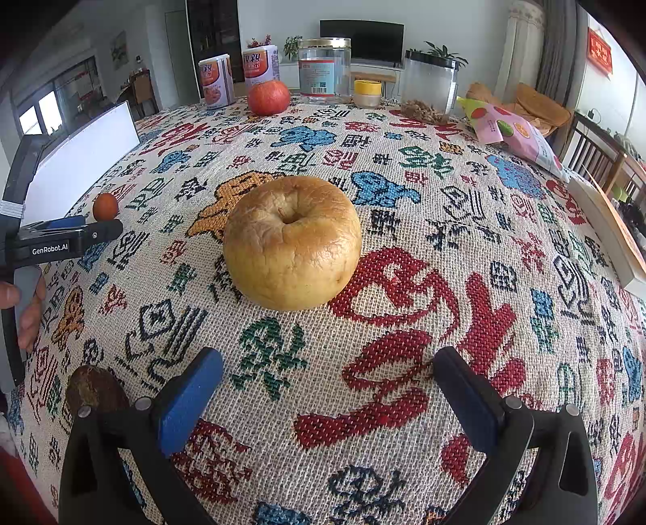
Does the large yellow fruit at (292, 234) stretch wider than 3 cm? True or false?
True
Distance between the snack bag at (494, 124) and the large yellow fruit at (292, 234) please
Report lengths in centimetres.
35.1 cm or so.
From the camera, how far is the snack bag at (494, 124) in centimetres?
Close to 24.0 cm.
